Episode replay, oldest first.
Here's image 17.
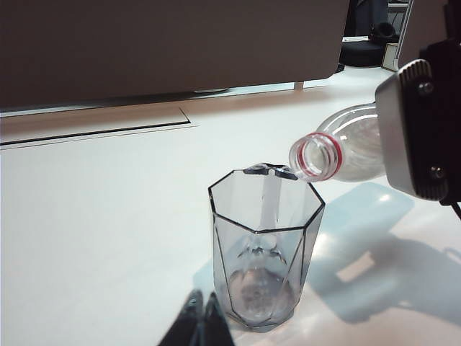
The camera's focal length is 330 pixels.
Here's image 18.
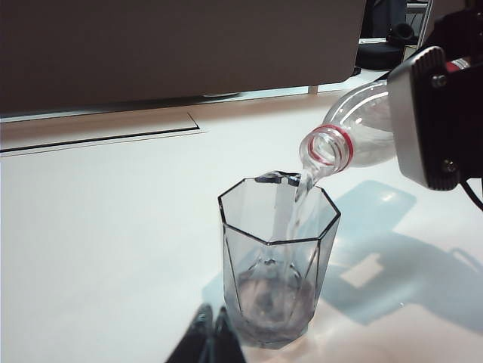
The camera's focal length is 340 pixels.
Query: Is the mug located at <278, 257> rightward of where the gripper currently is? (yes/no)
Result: yes
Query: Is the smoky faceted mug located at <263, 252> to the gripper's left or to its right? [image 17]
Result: right
